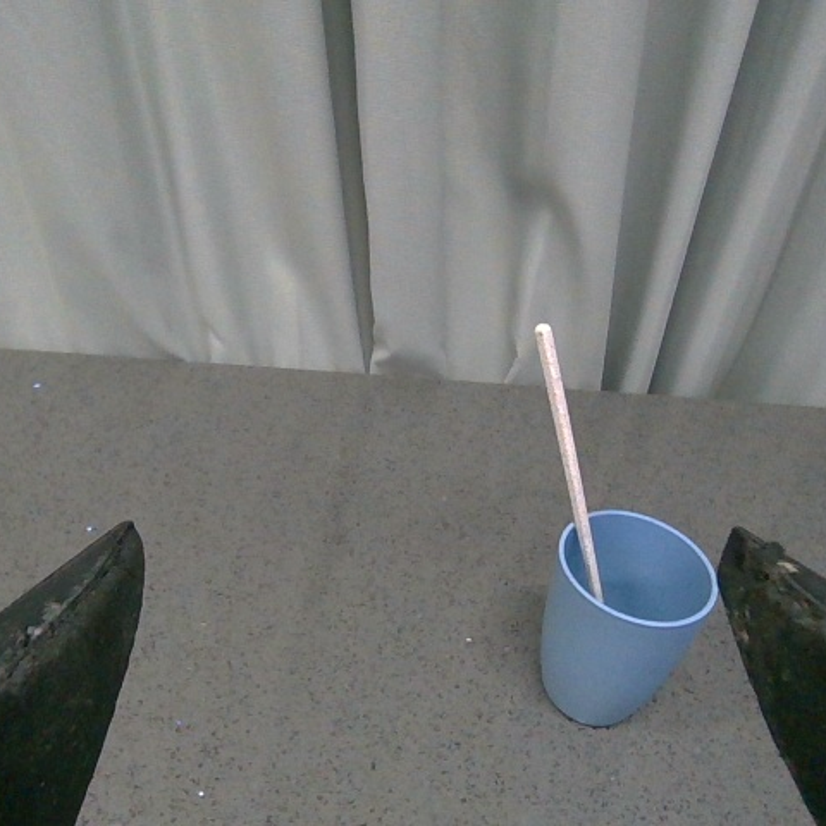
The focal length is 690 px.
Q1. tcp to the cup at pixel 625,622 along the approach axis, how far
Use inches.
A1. about 5.8 inches

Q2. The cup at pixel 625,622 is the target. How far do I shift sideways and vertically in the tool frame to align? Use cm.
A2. right 11.2 centimeters, down 16.6 centimeters

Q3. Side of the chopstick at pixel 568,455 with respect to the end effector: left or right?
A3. right

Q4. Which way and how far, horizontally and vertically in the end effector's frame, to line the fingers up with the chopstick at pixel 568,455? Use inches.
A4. right 3.6 inches, down 4.3 inches

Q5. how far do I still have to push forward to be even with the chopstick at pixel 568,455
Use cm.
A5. about 20.0 centimeters

